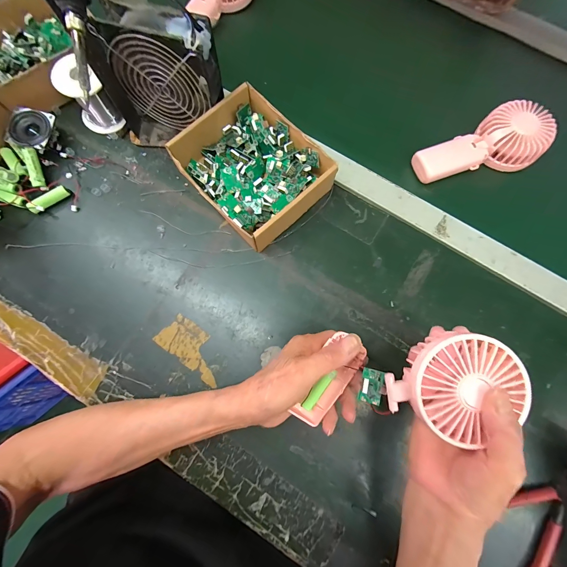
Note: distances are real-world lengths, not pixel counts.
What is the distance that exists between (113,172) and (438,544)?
52.8 centimetres

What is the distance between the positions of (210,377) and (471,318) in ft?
1.069

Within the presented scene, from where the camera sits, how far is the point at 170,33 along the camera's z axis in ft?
0.905

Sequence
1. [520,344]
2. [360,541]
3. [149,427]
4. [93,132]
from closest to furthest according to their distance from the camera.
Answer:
[149,427] → [360,541] → [520,344] → [93,132]

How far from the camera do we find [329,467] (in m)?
0.308

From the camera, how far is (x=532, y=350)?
1.101 feet

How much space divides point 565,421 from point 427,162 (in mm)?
343

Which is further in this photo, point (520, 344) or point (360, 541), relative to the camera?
point (520, 344)

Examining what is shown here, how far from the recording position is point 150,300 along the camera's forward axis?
0.340 metres

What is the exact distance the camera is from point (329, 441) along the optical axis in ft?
1.032

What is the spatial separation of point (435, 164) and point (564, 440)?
352 mm

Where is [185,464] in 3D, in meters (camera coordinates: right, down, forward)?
(-0.108, 0.200, 0.305)

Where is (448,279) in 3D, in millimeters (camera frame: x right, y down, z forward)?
(210, -5, 351)

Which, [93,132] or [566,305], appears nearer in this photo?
[566,305]

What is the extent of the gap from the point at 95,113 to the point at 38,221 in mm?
164

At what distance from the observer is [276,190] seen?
1.142ft

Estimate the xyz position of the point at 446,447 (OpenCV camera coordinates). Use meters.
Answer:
(0.142, 0.143, 0.241)

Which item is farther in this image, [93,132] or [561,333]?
[93,132]

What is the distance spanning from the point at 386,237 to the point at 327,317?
132 mm

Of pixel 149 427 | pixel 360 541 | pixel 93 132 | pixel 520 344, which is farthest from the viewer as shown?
pixel 93 132

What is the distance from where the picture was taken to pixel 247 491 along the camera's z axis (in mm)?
300

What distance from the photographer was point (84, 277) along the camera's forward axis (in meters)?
0.344

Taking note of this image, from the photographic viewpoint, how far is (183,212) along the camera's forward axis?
36.4cm
